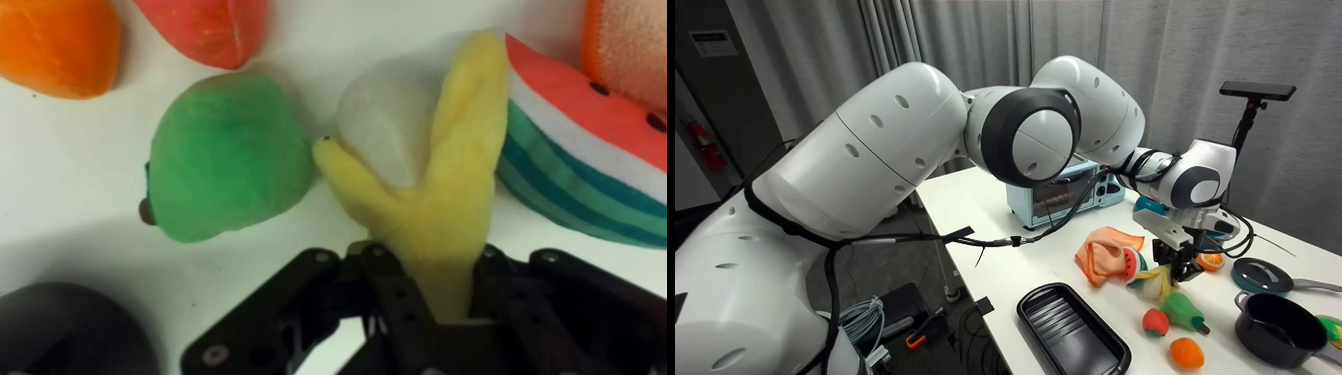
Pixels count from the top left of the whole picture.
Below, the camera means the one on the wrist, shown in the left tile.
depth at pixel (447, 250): 132 mm
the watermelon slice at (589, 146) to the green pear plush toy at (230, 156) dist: 124 mm
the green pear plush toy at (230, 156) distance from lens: 133 mm
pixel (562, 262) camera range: 118 mm
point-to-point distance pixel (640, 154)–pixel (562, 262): 49 mm
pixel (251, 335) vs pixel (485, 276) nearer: Pixel (251, 335)
